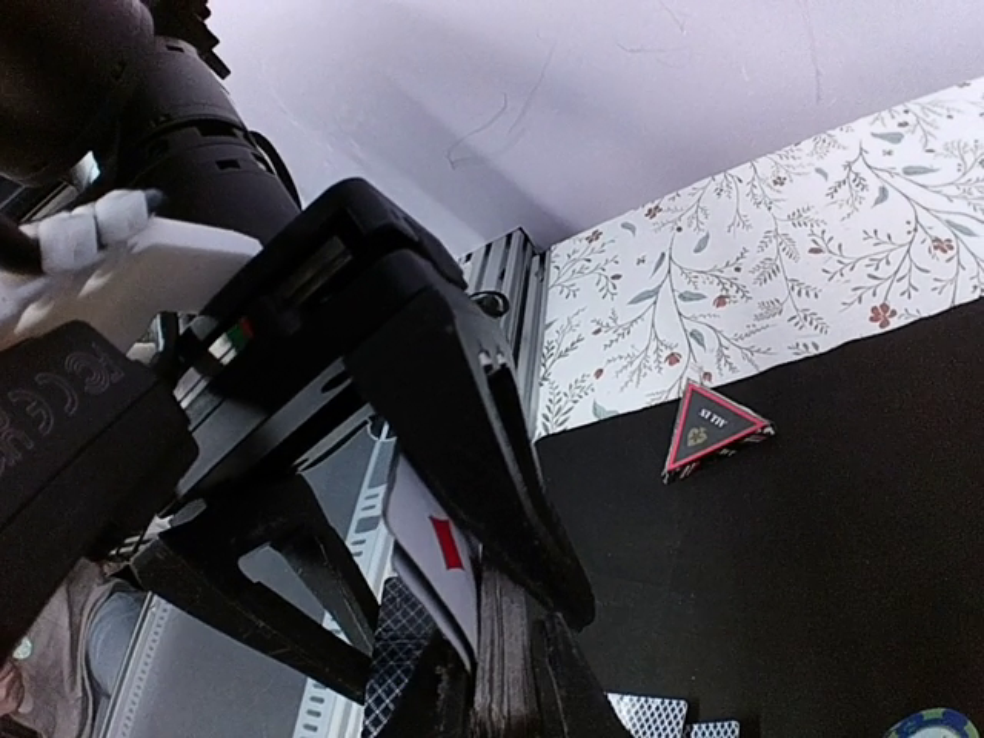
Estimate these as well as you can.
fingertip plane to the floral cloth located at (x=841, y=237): 25.1 cm
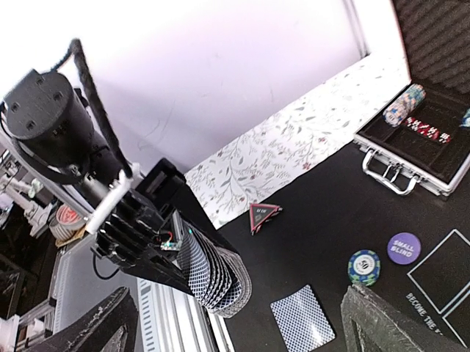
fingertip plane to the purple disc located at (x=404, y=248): 13.9 cm
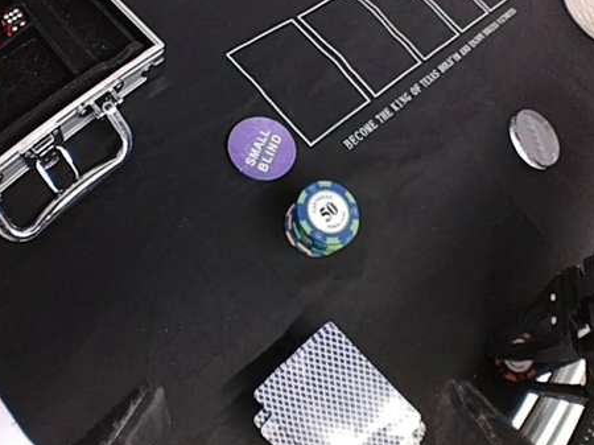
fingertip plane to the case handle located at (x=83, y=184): 16.2 cm
